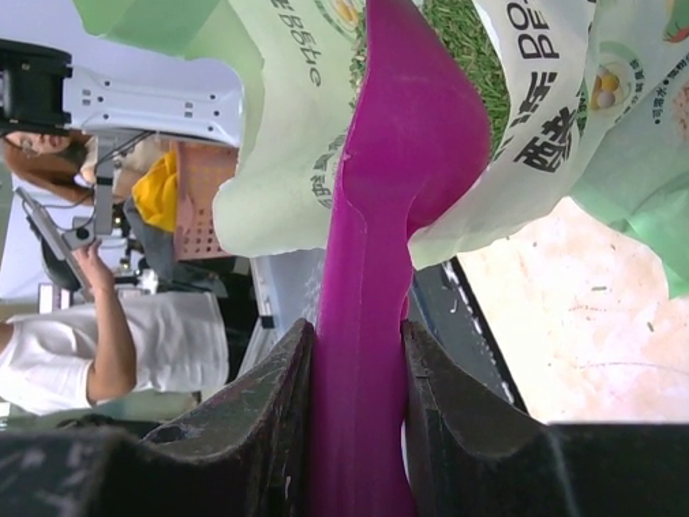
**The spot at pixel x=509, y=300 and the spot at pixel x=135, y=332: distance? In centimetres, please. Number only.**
132.7

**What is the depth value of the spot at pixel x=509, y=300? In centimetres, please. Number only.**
42.9

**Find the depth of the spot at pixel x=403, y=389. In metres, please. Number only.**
0.117

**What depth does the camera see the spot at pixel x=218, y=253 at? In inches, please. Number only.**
45.6

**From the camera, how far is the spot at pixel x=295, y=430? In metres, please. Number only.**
0.092

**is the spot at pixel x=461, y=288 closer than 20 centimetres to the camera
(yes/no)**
No.

